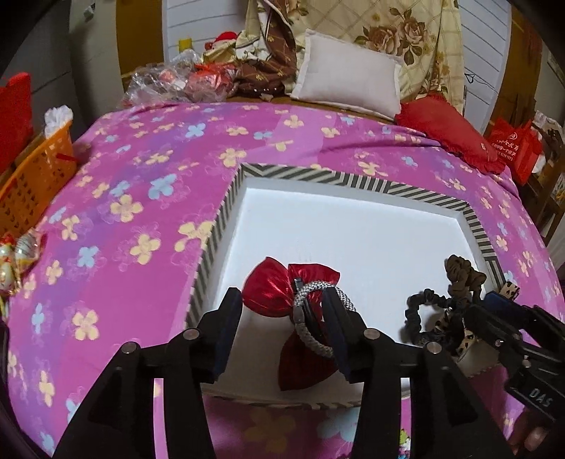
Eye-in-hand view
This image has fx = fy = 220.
- quick q: point (x=257, y=309) under 12 inches from the cam? Answer yes or no.
- Yes
- Find the distance between point (x=397, y=326) and the camera.
- 6.2 inches
- Looking at this photo, would you say point (x=348, y=365) is nearer to the camera than point (x=369, y=166)? Answer yes or no.
- Yes
- whats closer to the camera point (x=192, y=155) or point (x=393, y=107)
- Point (x=192, y=155)
- What distance separates point (x=327, y=400) from the camera?
- 4.8 inches
- Length of the straight line joining point (x=192, y=155) and point (x=327, y=400)?
- 14.0 inches
